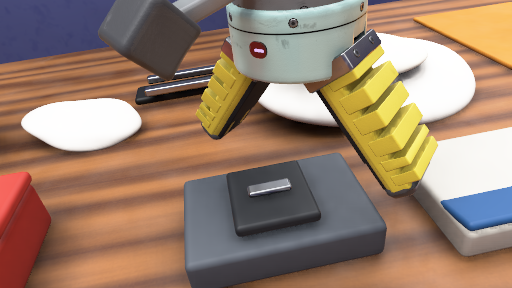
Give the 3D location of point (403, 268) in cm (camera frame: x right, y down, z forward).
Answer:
(8.7, 7.4, 21.8)

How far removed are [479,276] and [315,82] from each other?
0.147 m

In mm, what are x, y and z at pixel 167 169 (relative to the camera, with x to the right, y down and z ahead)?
(-78, 23, 326)

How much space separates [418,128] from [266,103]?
178 mm

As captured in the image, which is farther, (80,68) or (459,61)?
(80,68)

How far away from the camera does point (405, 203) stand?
0.858 ft

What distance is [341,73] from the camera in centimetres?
16.9

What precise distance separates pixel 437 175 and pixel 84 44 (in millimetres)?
1729

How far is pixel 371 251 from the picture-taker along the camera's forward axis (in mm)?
223

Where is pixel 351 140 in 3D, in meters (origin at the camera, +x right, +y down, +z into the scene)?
(0.049, -0.002, 0.191)

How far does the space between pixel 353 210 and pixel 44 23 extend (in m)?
1.755

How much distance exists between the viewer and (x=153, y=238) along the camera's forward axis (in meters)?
0.260

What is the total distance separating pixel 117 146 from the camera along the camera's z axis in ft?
1.203

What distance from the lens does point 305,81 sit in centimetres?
17.2

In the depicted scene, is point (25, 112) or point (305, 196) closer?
point (305, 196)

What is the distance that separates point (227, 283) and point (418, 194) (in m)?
0.143

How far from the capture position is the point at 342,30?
0.163 meters

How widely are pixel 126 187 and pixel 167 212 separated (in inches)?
2.13

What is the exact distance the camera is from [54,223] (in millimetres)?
283

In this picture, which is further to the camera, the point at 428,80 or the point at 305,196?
the point at 428,80

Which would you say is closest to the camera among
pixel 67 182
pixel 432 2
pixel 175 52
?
pixel 175 52

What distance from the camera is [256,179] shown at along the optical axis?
0.246m

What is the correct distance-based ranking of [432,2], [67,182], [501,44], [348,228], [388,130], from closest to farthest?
[388,130], [348,228], [67,182], [501,44], [432,2]
